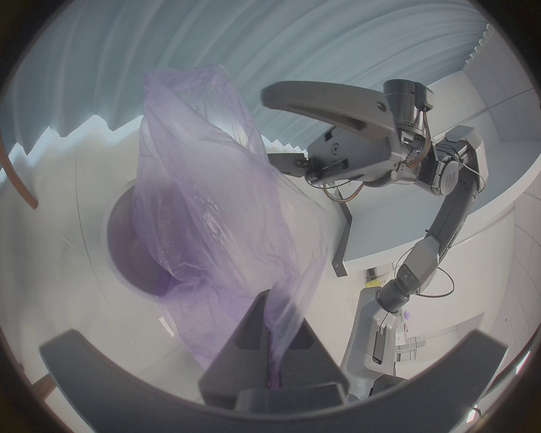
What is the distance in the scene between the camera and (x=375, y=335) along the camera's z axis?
247 millimetres

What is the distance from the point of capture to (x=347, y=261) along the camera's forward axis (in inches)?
40.34

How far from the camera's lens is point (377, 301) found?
32.5 cm

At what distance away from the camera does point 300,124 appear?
3.124ft

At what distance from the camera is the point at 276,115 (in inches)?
29.90

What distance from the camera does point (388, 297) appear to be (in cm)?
30.4

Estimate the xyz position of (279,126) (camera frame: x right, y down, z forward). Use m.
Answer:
(0.058, -0.610, 0.894)

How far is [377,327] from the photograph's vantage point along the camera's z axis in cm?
26.7

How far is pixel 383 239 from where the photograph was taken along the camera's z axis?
3.261 feet

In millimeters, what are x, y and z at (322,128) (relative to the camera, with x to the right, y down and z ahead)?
(444, -765, 1099)

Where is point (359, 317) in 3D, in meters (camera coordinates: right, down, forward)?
(0.235, 0.265, 0.300)

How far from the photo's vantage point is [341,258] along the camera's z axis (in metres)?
1.105
